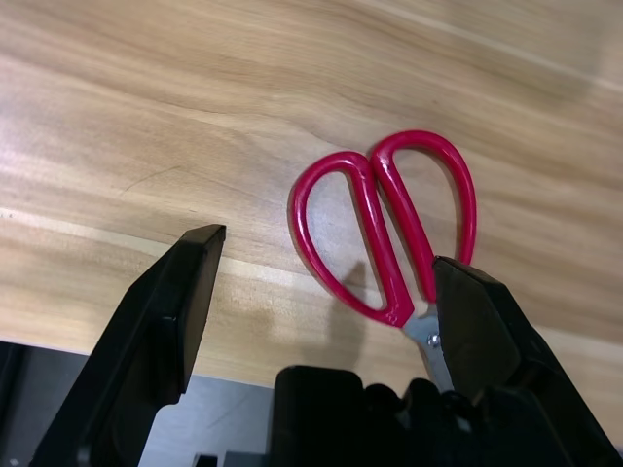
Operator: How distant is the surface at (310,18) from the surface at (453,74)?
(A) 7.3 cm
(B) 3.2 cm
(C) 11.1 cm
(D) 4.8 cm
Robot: A
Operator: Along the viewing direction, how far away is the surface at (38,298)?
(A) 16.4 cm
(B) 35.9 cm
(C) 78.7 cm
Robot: A
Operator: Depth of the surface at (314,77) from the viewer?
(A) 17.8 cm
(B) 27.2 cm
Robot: A
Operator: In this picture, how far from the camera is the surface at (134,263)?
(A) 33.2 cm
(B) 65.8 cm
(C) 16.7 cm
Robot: C
